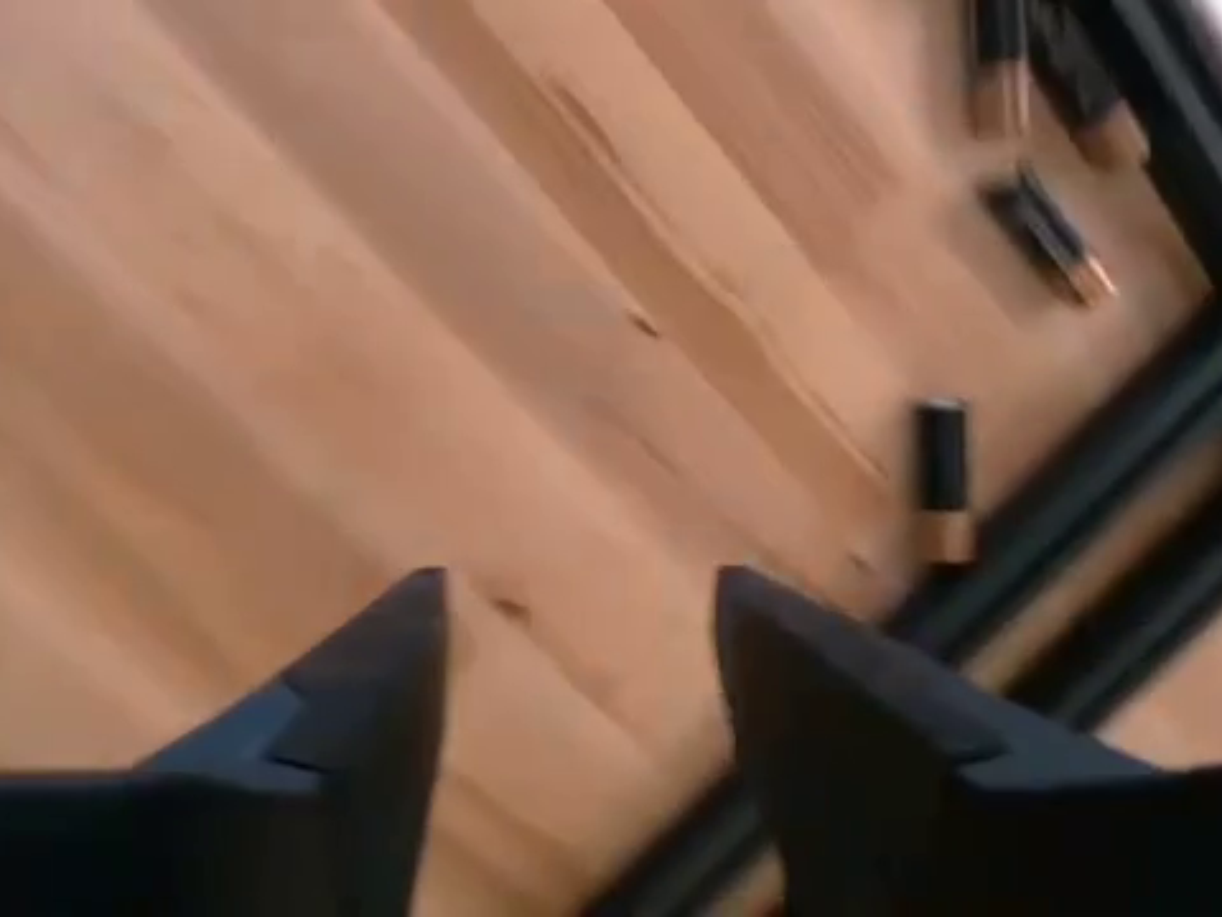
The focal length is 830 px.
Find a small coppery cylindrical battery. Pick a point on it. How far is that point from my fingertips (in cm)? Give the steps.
Where the fingertips would meet: pixel (594, 599), depth ≈ 10.9 cm
Small coppery cylindrical battery: pixel (943, 411), depth ≈ 24.4 cm
Forward = object depth - fingertip depth = 24.4 - 10.9 = 13.5 cm
Right of the fingertips ≈ 11.7 cm
Down from the fingertips ≈ -3.3 cm
Total distance = √(forward² + right² + down²) = √(13.5² + 11.7² + (-3.3)²) = 18.2 cm
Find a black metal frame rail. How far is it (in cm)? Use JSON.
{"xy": [1220, 169], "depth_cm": 23.1}
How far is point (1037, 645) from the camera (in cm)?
26.3
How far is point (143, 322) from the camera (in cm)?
20.9
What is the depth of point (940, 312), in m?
0.244
